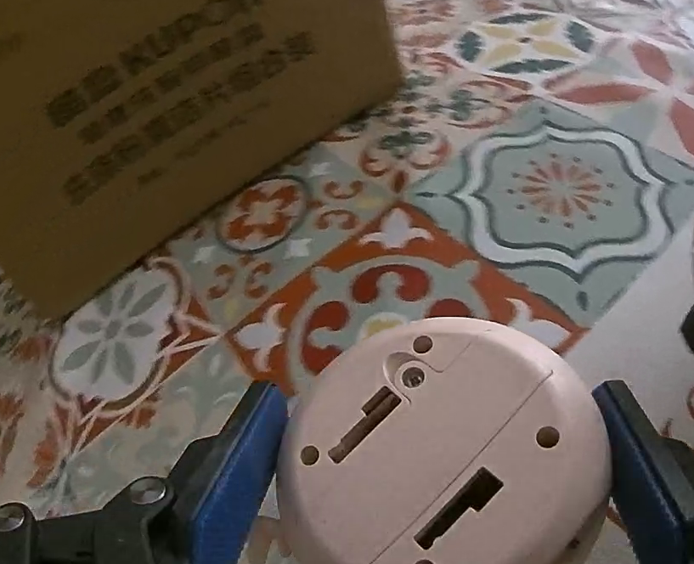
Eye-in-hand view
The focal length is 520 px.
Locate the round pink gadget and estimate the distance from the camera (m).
x=443, y=476, 0.09 metres
